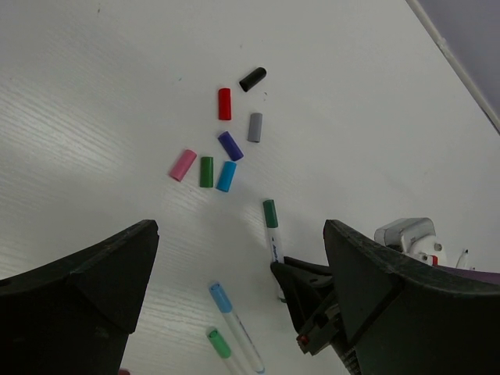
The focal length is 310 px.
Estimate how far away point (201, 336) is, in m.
0.31
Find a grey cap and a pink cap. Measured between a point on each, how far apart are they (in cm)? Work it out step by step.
Grey cap: at (255, 117), depth ≈ 32.0 cm
Pink cap: at (188, 156), depth ≈ 28.6 cm
Gap in the image plane ≈ 7.7 cm
Depth gap = 32.0 - 28.6 = 3.4 cm
Total distance = √(gap in the image plane² + depth gap²) = √(7.7² + 3.4²) = 8.4 cm
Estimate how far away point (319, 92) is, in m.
0.37
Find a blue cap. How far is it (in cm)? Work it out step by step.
Position in the image: (216, 289)
Opposite edges: (213, 284), (228, 313)
Apparent size = √((228 - 213)² + (313 - 284)²) = 33 px
Actual size ≈ 3.5 cm
Distance from the camera = focal length × actual size / apparent size = 310 × 3.5 / 33 = 32.9 cm
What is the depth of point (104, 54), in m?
0.25
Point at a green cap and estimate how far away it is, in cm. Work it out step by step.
Position in the image: (269, 210)
Opposite edges: (268, 199), (272, 227)
Apparent size = √((272 - 268)² + (227 - 199)²) = 28 px
Actual size ≈ 3.2 cm
Distance from the camera = focal length × actual size / apparent size = 310 × 3.2 / 28 = 35.4 cm
